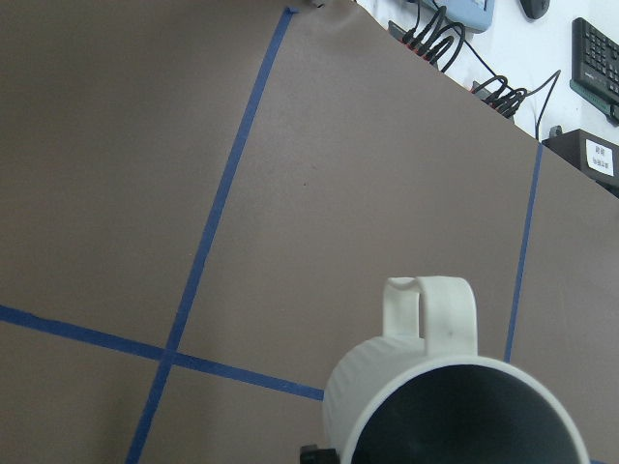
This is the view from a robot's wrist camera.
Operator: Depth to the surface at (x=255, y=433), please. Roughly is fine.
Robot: 386 mm
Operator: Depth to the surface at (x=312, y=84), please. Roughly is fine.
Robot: 457 mm
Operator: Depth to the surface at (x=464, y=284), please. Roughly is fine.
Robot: 185 mm
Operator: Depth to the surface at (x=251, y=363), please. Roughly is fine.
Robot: 392 mm
